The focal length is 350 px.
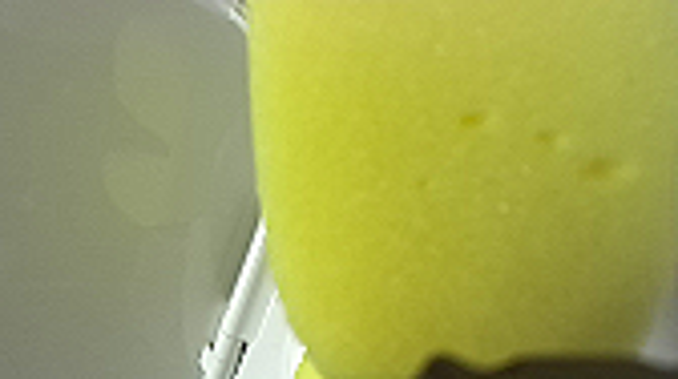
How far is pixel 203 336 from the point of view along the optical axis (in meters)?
0.29

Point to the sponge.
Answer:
[454,183]

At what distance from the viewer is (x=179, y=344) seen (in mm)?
281

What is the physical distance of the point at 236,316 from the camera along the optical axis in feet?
0.91

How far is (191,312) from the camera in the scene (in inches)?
11.07

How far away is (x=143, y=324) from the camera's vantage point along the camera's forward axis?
26.4cm

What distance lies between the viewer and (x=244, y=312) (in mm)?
273

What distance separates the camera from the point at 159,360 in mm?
275
